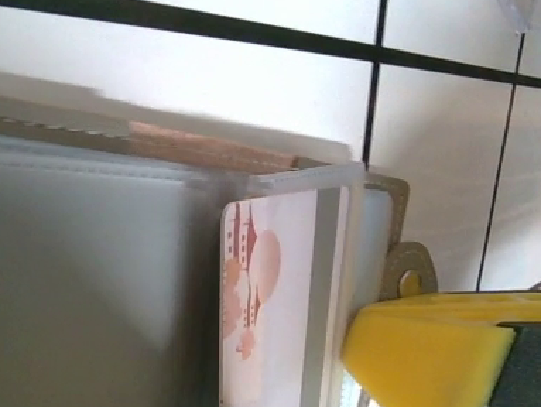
- the spot at 286,259 vs the spot at 112,308 farther: The spot at 286,259.
- lens-to-credit card at 267,318 distance: 4.4 inches.
- Euclidean distance the spot at 165,95 to the spot at 226,143: 0.7 inches.
- the spot at 57,178 camera depth: 3.1 inches.
- the spot at 222,183 z-depth: 4.1 inches.
